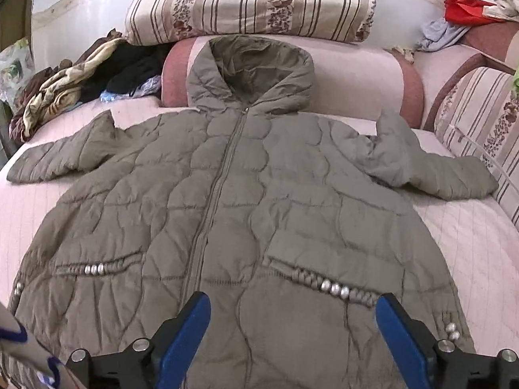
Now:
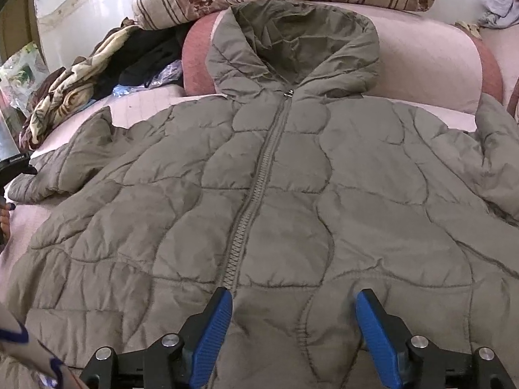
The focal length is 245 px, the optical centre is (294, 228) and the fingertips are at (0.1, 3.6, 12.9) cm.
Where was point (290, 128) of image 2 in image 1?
[245, 135]
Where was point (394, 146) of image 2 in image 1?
[312, 146]
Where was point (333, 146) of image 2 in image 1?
[271, 146]
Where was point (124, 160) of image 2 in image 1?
[131, 151]
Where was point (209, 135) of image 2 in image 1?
[193, 137]
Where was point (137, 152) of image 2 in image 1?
[140, 146]
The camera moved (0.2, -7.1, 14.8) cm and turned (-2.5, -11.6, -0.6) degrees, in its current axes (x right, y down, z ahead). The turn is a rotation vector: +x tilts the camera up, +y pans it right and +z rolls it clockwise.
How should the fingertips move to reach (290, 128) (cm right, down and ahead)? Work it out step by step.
In image 1: (245, 135)
Lens distortion: small
Corrected for the turn = (245, 135) rotated by (2.5, 11.6, 0.6) degrees = (296, 124)
Disparity in x = 296 - 290 = 6 px, too small to triangulate
Depth by eye: about 27.4 cm
Right of the camera: about -0.4 cm
Down from the camera: about -11.9 cm
Offset = (right, down, depth) - fingertips = (-0.4, -11.9, 27.4) - (0.1, 3.6, 12.9) = (-0.5, -15.5, 14.5) cm
Is that point where the fingertips would close? no
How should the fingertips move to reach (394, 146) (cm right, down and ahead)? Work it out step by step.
In image 1: (312, 146)
Lens distortion: too large to triangulate
Depth by eye: about 25.2 cm
Right of the camera: about 11.4 cm
Down from the camera: about -9.3 cm
Offset = (right, down, depth) - fingertips = (11.4, -9.3, 25.2) - (0.1, 3.6, 12.9) = (11.3, -12.9, 12.3) cm
Is that point where the fingertips would close? no
